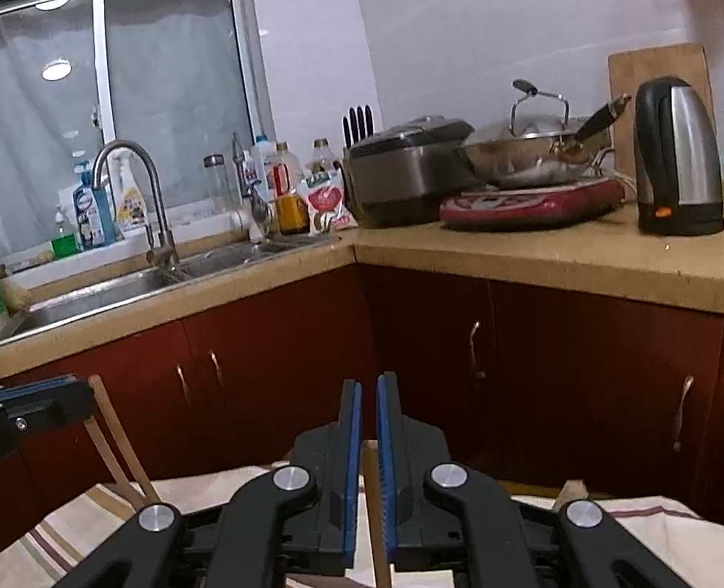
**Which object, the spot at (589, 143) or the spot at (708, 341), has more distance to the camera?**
The spot at (589, 143).

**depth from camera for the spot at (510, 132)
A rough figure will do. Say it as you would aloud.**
Seventy-one centimetres.

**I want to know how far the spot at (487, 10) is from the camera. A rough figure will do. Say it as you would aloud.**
One hundred four centimetres.

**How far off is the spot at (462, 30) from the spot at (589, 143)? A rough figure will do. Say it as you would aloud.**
Seventy-one centimetres.

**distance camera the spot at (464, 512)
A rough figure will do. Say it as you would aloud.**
Seven centimetres.

